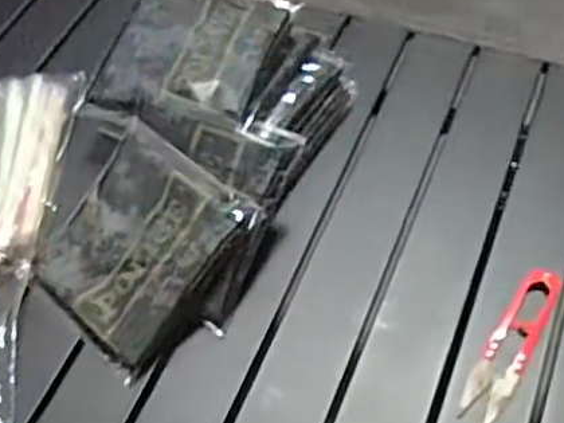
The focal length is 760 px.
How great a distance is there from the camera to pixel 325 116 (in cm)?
59.8

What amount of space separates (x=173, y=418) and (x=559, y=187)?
329 millimetres

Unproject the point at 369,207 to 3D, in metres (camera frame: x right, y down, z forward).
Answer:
(0.065, -0.003, 0.566)

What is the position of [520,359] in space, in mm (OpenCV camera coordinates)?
(153, 95, 486)

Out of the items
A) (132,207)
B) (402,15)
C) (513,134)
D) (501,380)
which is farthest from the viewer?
(402,15)

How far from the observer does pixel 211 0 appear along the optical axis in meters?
0.607

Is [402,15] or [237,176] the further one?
[402,15]

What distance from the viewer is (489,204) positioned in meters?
0.566

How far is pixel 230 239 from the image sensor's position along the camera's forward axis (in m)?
0.489

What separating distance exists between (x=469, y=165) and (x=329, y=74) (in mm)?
129

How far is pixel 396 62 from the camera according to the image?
65.4 centimetres

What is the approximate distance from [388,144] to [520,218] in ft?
0.380

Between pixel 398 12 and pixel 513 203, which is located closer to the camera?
pixel 513 203

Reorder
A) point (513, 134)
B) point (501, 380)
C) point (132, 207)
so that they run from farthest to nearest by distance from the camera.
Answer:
1. point (513, 134)
2. point (132, 207)
3. point (501, 380)

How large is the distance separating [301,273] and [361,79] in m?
0.193

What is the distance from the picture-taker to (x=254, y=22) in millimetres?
584

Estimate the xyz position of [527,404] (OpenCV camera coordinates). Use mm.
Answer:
(153, 120, 470)

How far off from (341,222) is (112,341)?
18.7 cm

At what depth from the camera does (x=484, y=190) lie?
57.5 cm

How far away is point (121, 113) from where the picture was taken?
56.1 centimetres

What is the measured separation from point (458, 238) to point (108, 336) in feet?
0.841

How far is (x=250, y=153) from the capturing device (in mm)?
510

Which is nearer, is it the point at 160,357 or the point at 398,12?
the point at 160,357
